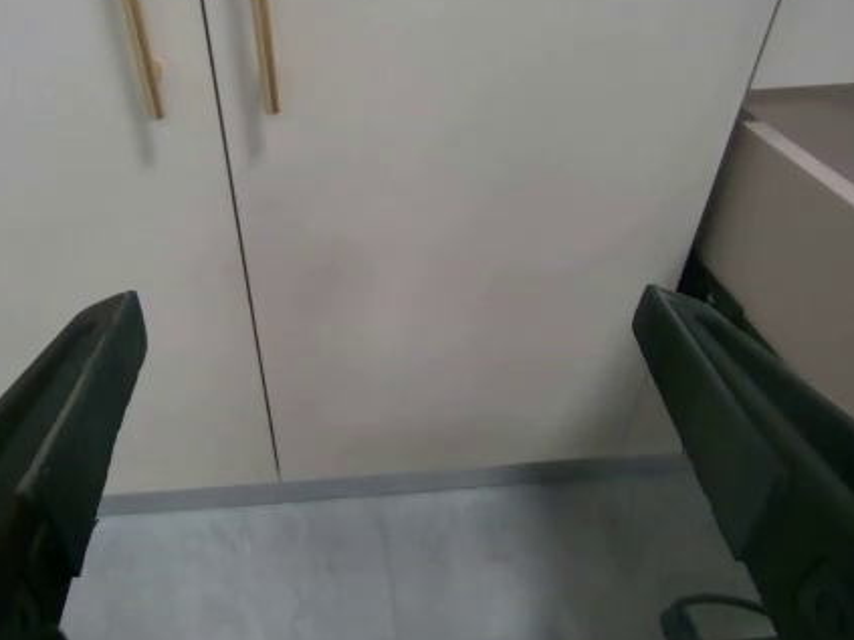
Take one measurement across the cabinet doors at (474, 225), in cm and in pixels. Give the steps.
True size ≈ 38.6 cm
Edges: (243, 225), (695, 225)
Size in pixels = 695 - 243 = 452 px
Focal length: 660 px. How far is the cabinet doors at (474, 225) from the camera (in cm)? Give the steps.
Depth = focal length * true size / size in pixels = 660 * 38.6 / 452 = 56.4 cm
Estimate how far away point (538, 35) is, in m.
0.448
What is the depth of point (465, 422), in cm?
70.2
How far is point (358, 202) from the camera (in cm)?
51.6
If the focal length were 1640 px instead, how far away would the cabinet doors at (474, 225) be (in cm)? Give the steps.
Depth = focal length * true size / size in pixels = 1640 * 38.6 / 452 = 140.1 cm
